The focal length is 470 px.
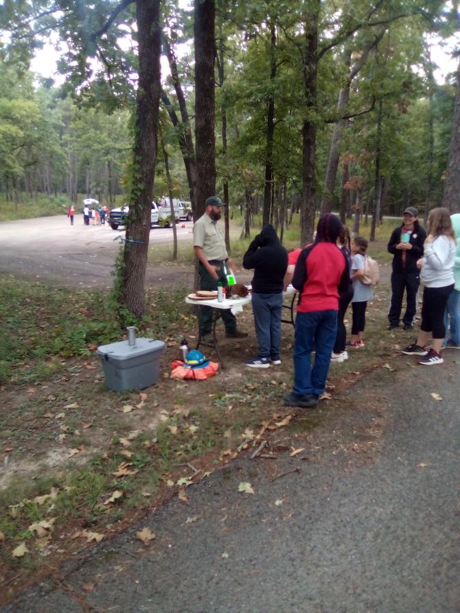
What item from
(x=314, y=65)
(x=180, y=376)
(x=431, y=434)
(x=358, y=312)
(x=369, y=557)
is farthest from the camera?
(x=314, y=65)

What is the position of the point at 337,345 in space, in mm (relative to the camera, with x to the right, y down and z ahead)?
(1383, 503, 6012)

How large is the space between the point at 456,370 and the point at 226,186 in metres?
11.2

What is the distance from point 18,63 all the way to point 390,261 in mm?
12482

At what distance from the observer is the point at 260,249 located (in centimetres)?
539

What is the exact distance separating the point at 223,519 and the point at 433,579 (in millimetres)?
1297

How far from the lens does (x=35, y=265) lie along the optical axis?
13898 millimetres

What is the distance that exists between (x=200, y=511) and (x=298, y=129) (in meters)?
11.6

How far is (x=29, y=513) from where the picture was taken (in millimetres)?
3246

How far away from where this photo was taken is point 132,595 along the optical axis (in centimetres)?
255

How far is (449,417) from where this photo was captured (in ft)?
14.9

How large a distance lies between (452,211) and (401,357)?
4.22 meters

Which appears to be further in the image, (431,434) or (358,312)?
(358,312)

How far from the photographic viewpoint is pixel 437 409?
4.72 meters

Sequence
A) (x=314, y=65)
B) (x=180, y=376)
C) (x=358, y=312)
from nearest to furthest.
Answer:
(x=180, y=376) < (x=358, y=312) < (x=314, y=65)

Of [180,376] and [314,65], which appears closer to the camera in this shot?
[180,376]

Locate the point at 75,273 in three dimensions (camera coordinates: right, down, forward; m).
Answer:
(-4.34, -0.93, 13.14)

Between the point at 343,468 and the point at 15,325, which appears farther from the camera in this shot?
the point at 15,325

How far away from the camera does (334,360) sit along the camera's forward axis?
6.03m

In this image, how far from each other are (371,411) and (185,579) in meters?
2.65

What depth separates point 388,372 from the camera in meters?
5.66

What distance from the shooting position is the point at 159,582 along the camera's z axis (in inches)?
104

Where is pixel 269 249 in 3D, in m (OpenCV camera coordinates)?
(0.45, -0.65, 5.36)
